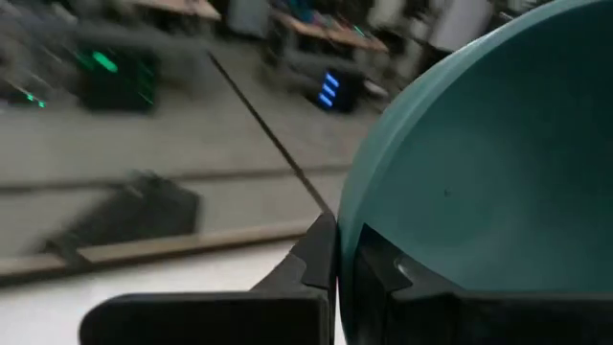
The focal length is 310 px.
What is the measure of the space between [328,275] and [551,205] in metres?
0.129

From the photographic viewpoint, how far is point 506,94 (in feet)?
0.378

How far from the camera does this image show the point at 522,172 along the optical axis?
135 mm

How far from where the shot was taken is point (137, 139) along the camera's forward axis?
2.306 metres

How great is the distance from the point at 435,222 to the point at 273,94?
12.690ft

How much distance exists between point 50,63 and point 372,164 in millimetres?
2709

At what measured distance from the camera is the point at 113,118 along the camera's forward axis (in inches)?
96.15

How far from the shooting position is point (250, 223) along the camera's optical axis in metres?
1.937

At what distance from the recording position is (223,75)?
3884 millimetres

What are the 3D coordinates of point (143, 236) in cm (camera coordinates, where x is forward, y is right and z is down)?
(83.9, -45.2, 16.6)

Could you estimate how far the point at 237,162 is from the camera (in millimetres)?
2423

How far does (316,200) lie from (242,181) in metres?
0.566

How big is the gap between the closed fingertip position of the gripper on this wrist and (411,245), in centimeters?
3.9

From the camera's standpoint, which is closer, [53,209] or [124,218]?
[124,218]

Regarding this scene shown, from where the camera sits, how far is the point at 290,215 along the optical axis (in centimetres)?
212.7

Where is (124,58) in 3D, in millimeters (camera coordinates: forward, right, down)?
(2168, -1302, -820)

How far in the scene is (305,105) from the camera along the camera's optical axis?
3869 millimetres

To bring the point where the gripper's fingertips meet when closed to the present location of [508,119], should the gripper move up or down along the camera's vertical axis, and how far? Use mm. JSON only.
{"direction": "up", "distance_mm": 41}

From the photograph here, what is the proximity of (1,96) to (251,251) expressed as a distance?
249.8 cm

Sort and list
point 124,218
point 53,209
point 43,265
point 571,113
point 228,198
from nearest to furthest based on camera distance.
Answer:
point 571,113, point 43,265, point 124,218, point 53,209, point 228,198

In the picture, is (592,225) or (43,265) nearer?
(592,225)

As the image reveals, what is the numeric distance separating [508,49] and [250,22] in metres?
3.713

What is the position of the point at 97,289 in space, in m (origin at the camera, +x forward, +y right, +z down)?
(0.423, -0.293, 0.158)

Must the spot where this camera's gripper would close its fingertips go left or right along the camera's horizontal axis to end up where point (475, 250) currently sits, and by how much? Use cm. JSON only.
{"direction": "right", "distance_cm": 6.5}

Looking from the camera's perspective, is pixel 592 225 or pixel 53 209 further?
pixel 53 209

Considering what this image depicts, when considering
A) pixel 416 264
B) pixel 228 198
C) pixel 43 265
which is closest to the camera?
pixel 416 264

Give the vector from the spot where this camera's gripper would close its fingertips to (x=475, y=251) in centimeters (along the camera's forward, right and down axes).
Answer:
(3.0, 6.5, 1.6)
